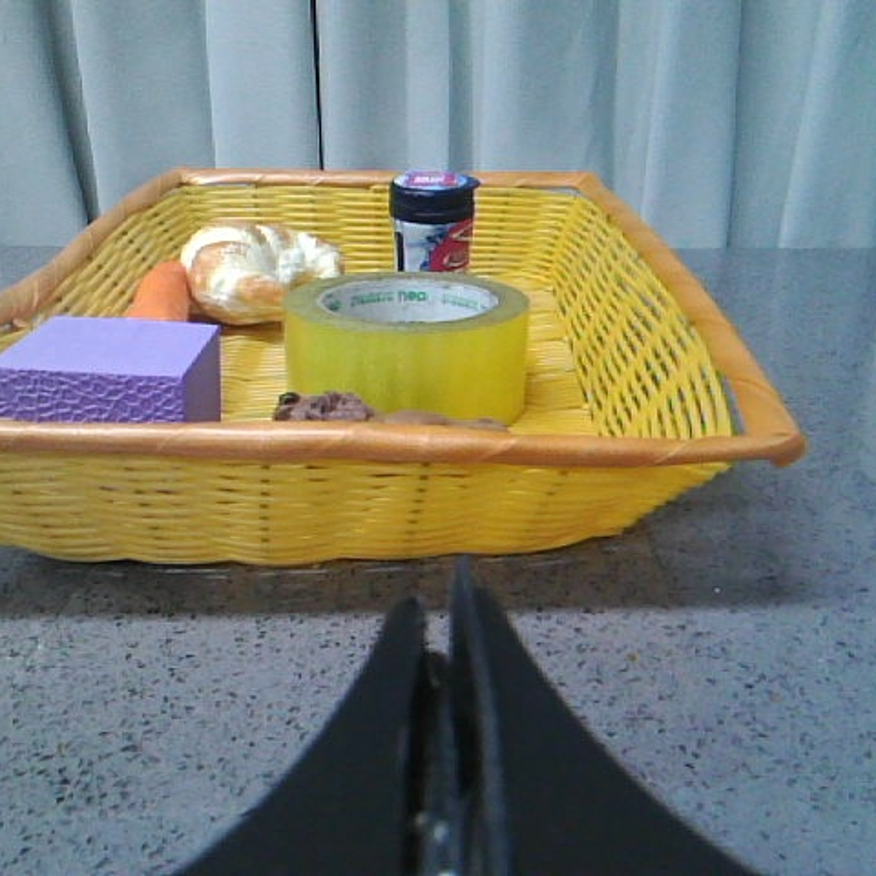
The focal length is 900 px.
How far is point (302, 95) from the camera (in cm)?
71.0
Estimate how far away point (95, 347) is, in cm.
29.8
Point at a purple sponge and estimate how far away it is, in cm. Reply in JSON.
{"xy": [108, 369], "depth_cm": 28.1}
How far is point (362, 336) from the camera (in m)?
0.36
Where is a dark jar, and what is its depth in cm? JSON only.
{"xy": [435, 219], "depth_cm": 48.6}
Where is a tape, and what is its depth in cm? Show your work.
Pixel: (407, 342)
Opposite edges: (283, 330), (526, 352)
Apparent span = sqrt((526 - 283)**2 + (352 - 330)**2) = 244 px
True span ~ 10.6 cm
Depth = focal length * true span / apparent span = 900 * 10.6 / 244 = 39.1 cm
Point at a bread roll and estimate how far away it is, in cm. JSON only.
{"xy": [256, 265], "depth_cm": 49.5}
